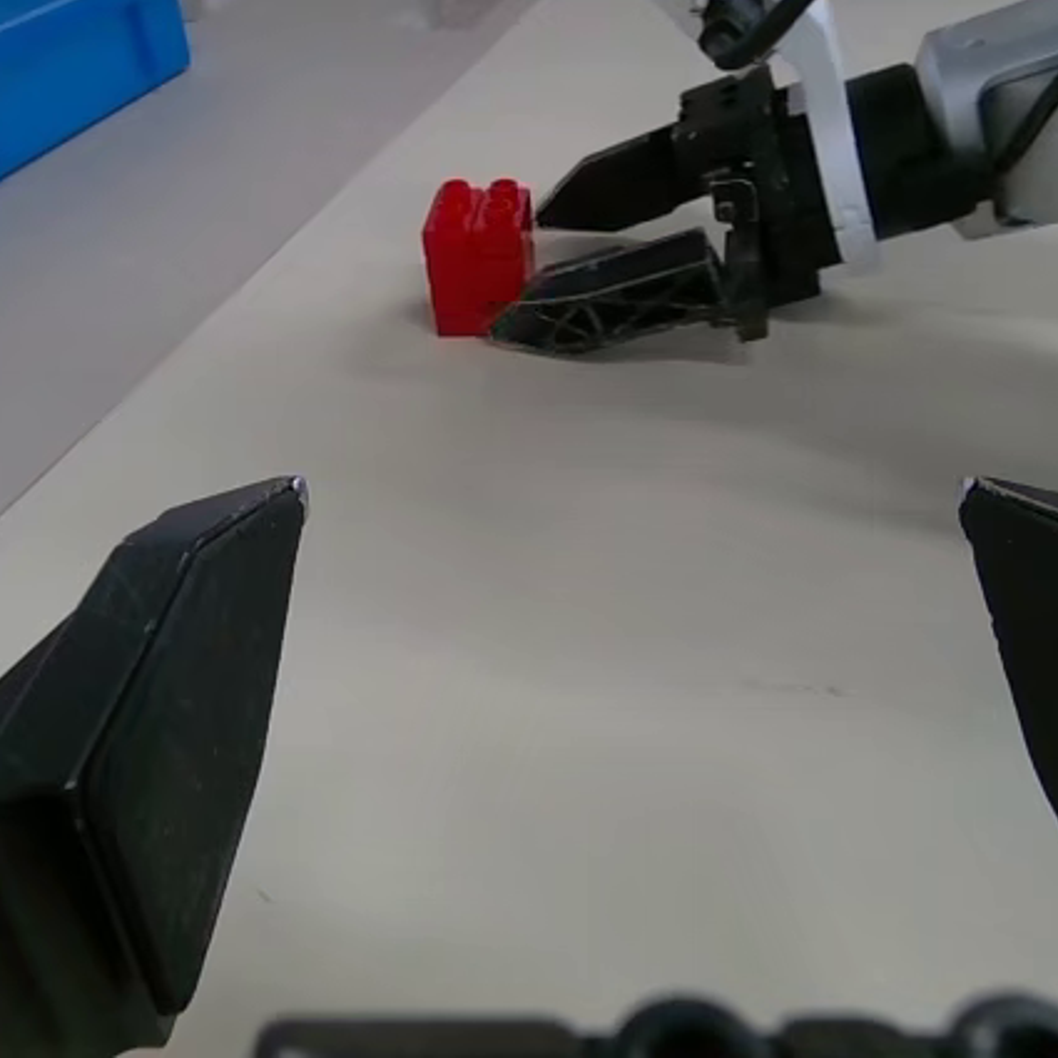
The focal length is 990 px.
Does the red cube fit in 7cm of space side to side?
Yes

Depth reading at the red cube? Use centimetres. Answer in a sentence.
The distance from the camera to the red cube is 30.2cm.

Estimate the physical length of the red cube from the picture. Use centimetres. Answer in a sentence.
At its longest, the red cube measures roughly 5.0cm.

